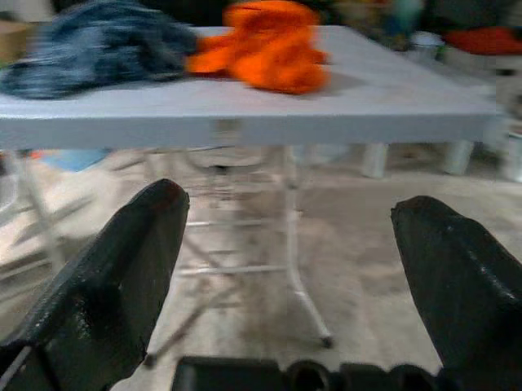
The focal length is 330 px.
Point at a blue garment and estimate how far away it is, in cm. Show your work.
Position in the image: (106, 42)
Edge pixels: (28, 56), (190, 30)
Apparent size = sqrt((190 - 28)^2 + (56 - 30)^2) = 164 px
Actual size ≈ 24.4 cm
Depth = focal length * actual size / apparent size = 330 * 24.4 / 164 = 49.1 cm
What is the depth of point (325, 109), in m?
0.42
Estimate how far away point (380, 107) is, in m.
0.43
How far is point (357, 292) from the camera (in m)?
1.08
